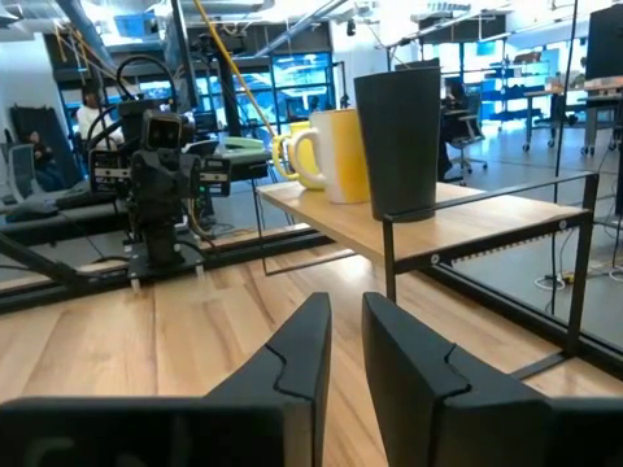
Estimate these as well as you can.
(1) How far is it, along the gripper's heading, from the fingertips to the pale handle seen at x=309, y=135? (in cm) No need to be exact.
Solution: The pale handle seen at x=309, y=135 is 38 cm ahead.
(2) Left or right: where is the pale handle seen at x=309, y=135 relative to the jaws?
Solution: Easy: left.
